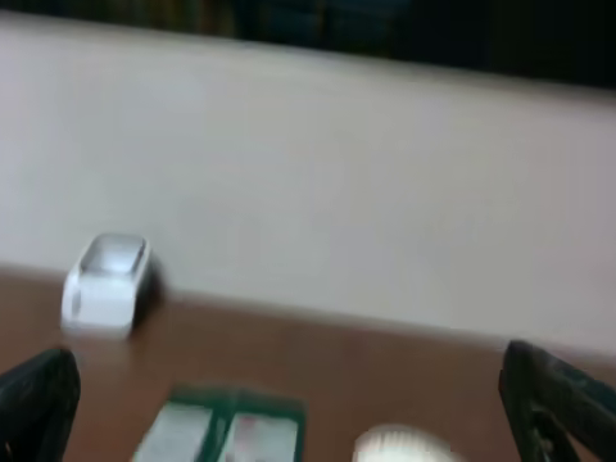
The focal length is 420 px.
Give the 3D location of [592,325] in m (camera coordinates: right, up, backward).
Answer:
(0.434, -0.144, -0.661)

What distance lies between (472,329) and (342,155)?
1.114 ft

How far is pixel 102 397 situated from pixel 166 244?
271 mm

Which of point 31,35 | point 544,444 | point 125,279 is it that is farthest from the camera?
point 31,35

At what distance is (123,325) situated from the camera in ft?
1.667

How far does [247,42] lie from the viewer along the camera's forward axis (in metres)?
0.573

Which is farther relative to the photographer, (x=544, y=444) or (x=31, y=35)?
(x=31, y=35)

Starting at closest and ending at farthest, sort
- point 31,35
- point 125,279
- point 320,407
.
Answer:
point 320,407 → point 125,279 → point 31,35

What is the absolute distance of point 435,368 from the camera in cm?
55.1

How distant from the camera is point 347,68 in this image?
563mm

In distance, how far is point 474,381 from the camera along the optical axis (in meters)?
0.536

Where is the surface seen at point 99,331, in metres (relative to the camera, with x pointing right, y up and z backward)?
(-0.261, -0.126, -0.504)

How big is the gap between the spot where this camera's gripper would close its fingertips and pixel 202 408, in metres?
0.342

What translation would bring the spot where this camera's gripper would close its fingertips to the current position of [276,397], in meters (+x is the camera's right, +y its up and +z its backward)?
(-0.028, -0.143, -0.350)

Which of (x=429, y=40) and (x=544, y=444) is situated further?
(x=429, y=40)

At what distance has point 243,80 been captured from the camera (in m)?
0.566

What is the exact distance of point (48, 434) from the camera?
8.2 cm

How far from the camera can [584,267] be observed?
25.04 inches

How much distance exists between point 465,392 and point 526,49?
0.479m

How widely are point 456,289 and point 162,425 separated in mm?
460

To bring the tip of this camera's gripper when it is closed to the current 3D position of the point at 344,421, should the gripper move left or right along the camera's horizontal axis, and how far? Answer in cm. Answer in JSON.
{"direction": "right", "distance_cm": 4.3}

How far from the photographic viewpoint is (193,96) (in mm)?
571

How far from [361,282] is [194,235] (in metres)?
0.264

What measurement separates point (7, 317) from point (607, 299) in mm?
843

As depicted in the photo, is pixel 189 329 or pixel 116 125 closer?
pixel 189 329

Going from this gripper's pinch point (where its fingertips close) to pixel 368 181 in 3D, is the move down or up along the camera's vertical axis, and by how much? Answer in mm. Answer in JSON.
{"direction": "up", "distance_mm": 105}

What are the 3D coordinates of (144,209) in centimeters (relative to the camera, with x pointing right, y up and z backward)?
(-24.7, 3.2, -61.4)
